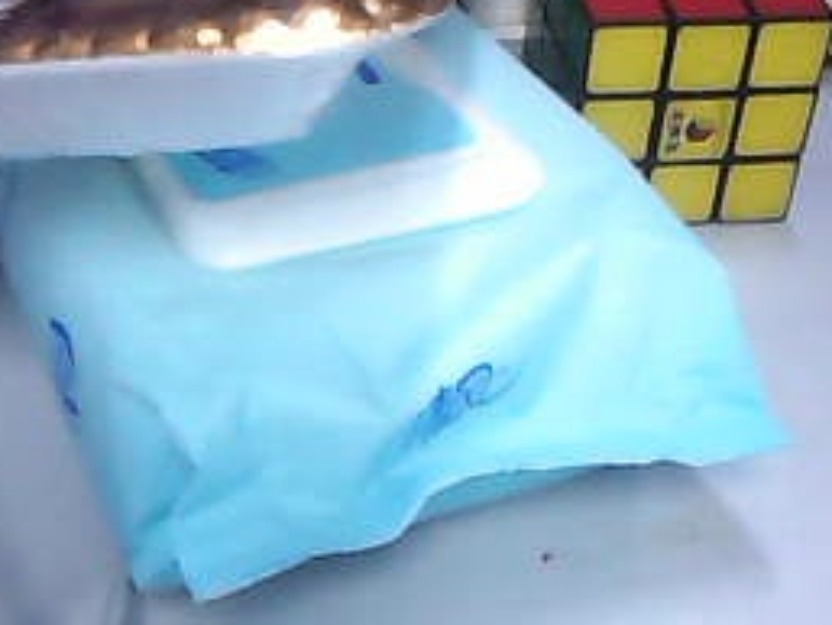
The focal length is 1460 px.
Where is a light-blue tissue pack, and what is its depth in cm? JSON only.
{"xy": [273, 419], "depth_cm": 24.0}
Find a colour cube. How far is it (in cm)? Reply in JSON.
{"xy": [684, 34], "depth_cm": 31.8}
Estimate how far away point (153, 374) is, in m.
0.243
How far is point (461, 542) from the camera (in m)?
0.270
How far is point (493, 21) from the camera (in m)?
0.379
